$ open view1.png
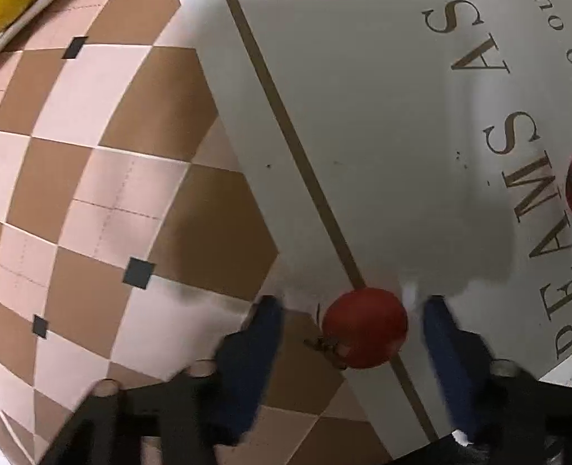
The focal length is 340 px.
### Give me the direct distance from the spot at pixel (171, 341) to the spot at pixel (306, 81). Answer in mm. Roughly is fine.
roughly 119 millimetres

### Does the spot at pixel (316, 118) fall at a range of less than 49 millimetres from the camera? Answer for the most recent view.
no

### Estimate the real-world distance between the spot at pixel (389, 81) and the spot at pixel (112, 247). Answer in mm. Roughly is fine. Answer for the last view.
roughly 132 millimetres

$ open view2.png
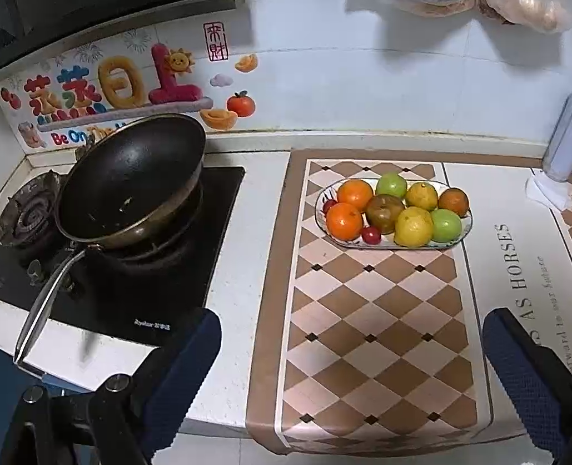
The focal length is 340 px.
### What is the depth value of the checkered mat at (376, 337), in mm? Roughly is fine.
The checkered mat at (376, 337) sits about 457 millimetres away.

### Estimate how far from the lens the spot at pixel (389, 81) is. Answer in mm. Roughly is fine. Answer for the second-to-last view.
Looks like 115 millimetres.

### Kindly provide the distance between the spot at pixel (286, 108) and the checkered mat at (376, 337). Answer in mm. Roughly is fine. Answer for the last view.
It comes to 475 millimetres.

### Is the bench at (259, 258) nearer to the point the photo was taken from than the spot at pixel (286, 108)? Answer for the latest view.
yes

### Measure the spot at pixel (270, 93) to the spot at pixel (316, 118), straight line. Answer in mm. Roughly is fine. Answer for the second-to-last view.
Looks like 20 millimetres.

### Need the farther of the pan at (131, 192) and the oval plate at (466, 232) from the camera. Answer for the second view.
The pan lies farther out.

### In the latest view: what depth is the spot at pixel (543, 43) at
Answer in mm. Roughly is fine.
433 millimetres or so.

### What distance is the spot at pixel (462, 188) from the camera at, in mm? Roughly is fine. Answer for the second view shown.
607 millimetres from the camera.

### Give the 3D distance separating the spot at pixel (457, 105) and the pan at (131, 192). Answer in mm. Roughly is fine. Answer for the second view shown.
approx 679 millimetres

